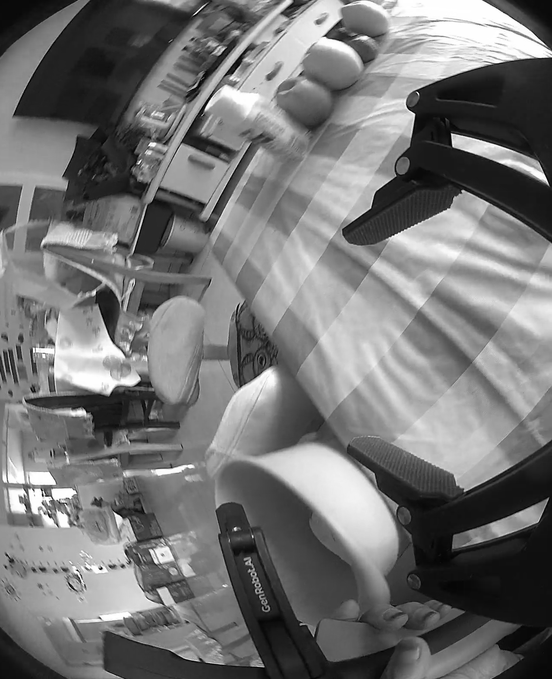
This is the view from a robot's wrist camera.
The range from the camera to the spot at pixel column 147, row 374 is 4 feet.
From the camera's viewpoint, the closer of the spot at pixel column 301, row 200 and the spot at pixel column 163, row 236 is the spot at pixel column 301, row 200.
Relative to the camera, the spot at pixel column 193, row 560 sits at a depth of 5 feet.
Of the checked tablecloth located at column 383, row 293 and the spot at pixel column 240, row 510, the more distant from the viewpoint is the checked tablecloth located at column 383, row 293.
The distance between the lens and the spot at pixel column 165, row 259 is 5 feet.
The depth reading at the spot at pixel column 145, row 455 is 6 feet.
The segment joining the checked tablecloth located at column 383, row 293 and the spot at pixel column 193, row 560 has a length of 8 feet.
